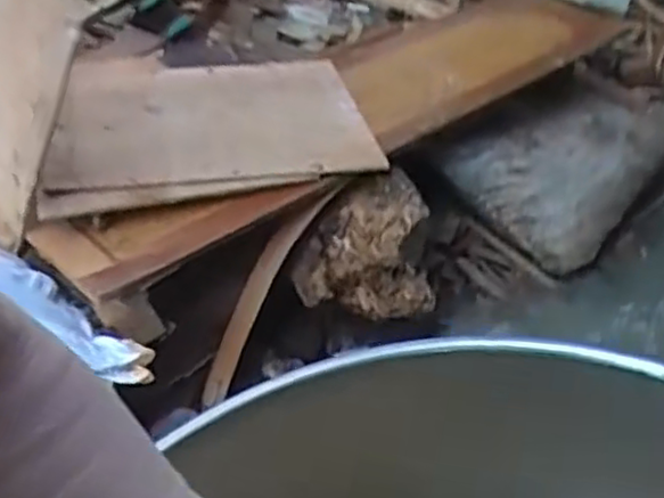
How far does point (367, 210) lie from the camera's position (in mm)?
1614

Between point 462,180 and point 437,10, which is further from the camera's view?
point 437,10

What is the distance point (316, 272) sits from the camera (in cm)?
163.2

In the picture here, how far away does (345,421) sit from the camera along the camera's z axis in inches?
39.92

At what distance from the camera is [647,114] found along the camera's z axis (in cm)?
227.5

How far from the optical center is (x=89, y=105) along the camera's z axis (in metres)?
1.700

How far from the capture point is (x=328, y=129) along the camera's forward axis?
165.0 cm

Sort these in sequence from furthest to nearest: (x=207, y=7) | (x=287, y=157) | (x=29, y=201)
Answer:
(x=207, y=7)
(x=287, y=157)
(x=29, y=201)

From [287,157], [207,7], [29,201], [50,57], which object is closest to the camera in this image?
[50,57]

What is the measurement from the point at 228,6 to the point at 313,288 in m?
0.954

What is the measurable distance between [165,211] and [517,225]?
35.23 inches

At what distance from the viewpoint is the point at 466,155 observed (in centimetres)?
190.5

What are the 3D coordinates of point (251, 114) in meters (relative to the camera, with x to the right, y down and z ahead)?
(-0.180, -0.302, 1.751)

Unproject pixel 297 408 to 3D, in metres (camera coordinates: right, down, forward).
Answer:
(-0.044, 0.212, 1.028)

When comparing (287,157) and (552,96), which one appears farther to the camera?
(552,96)

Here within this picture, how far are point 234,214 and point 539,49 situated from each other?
1076mm

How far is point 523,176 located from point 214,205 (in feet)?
2.579

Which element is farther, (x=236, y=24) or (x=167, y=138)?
(x=236, y=24)

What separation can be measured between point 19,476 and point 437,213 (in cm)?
168.4

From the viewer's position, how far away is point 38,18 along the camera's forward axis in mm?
1151

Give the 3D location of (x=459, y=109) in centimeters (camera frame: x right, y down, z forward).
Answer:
(32.1, -34.8, 192.6)

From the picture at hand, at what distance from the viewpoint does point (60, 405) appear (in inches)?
14.62

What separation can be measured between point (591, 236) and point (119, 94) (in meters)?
1.209
